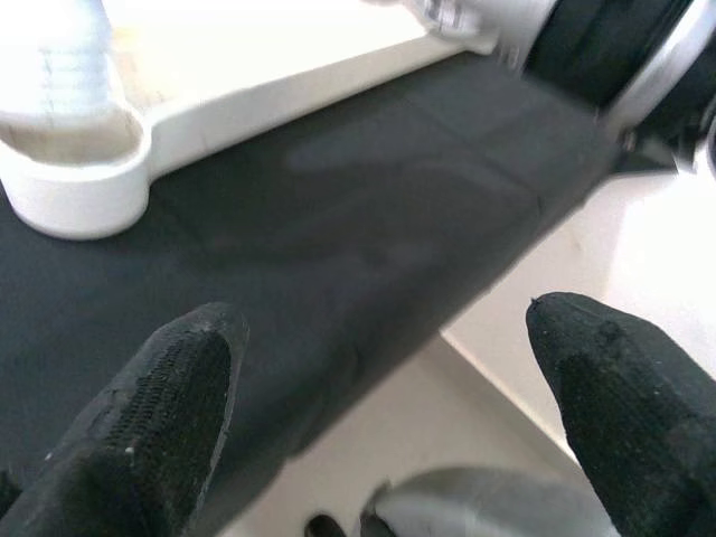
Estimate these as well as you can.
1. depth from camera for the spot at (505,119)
40.9 centimeters
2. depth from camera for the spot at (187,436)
7.0 centimeters
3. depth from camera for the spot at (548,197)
36.1 centimeters
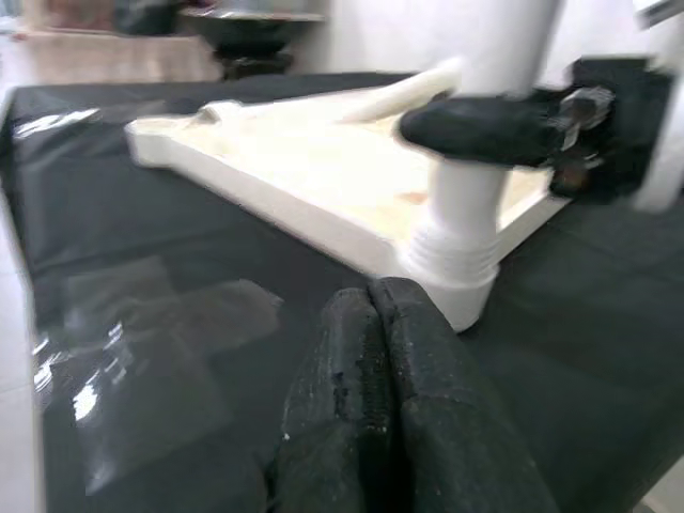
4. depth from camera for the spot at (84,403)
18.8 centimeters
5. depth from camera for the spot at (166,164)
42.2 centimeters
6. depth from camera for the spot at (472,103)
17.5 centimeters
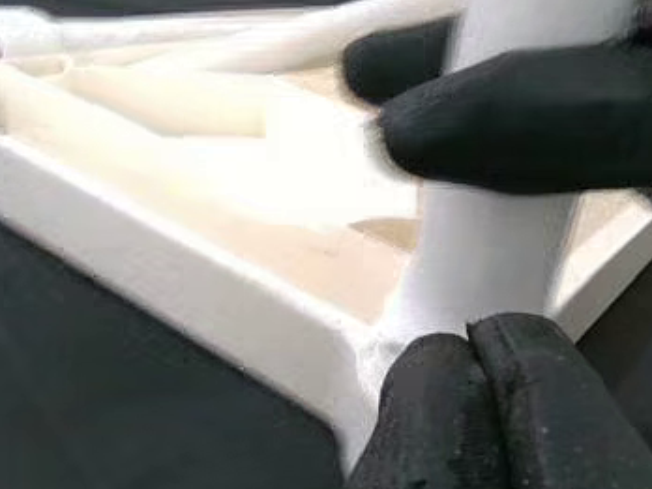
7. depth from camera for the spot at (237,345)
24.1 centimeters
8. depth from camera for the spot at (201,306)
24.7 centimeters
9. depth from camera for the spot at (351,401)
20.3 centimeters
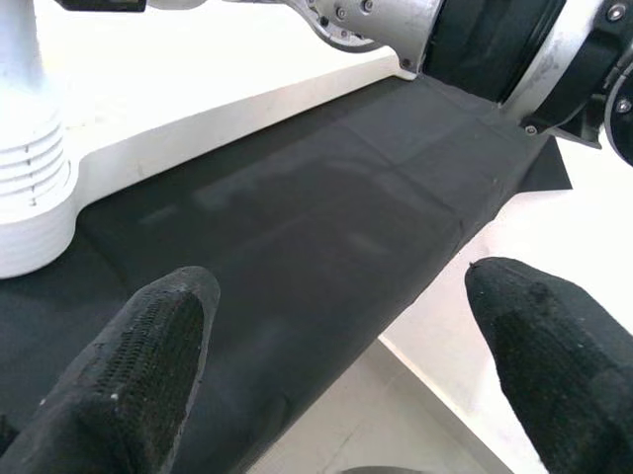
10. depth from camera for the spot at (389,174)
39.4 centimeters
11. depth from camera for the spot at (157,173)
29.8 centimeters
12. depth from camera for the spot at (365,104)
46.2 centimeters
